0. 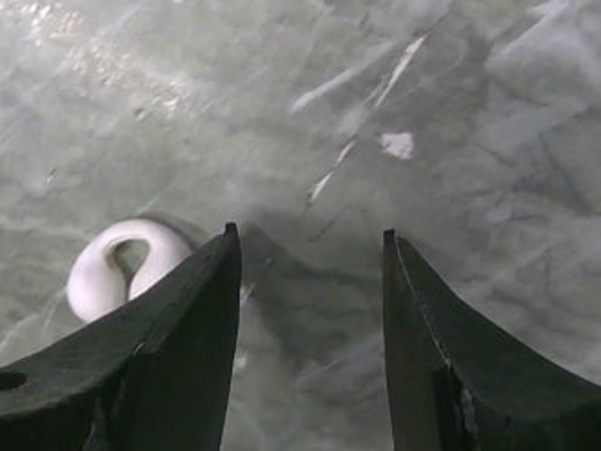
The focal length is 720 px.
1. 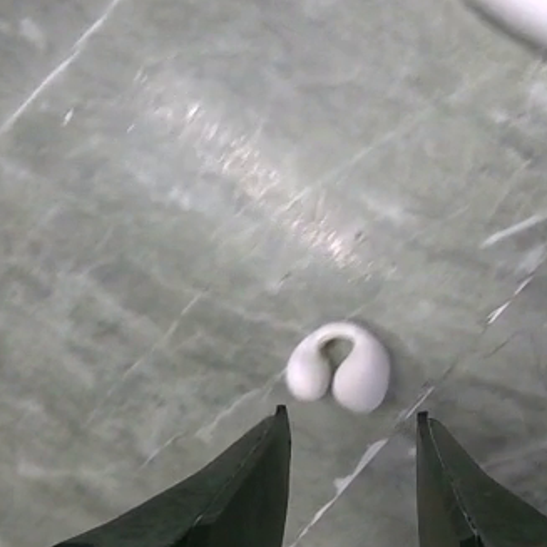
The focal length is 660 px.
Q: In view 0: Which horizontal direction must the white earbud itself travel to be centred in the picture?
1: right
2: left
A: 1
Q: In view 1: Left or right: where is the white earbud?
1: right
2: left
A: 1
